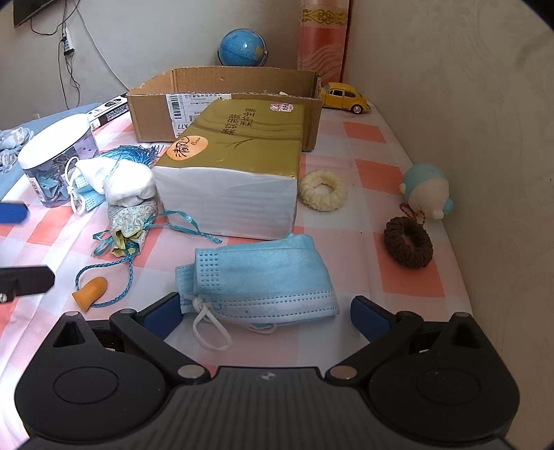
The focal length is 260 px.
> Let me know the depth of the surface at (358, 310). [mm] A rough figure will do. Use a full sentence.
The image puts the surface at (358, 310) at a depth of 124 mm.
> distance from camera to the surface at (465, 303)? [mm] A rough figure will do. Use a full sentence.
The scene depth at the surface at (465, 303) is 152 mm.
> Any idea how far the surface at (358, 310) is from the surface at (154, 106)? [mm] A rough figure will do. Use a full sentence.
The direct distance between the surface at (358, 310) and the surface at (154, 106) works out to 285 mm.
> Work out whether the surface at (154, 106) or the surface at (239, 143) is the more distant one. Use a full sentence.
Out of the surface at (154, 106) and the surface at (239, 143), the one further from the camera is the surface at (154, 106).
> Please compute the straight-line distance between the surface at (239, 143) and the surface at (281, 211). [mm] A rough figure will do. Use a full sentence.
distance from the surface at (239, 143) to the surface at (281, 211) is roughly 54 mm
> Would the surface at (208, 33) be farther from the viewpoint than the surface at (194, 339)?
Yes.
> Can you tell how far the surface at (281, 211) is from the camera? [mm] A rough figure will do. Use a full sentence.
The surface at (281, 211) appears at a camera distance of 163 mm.
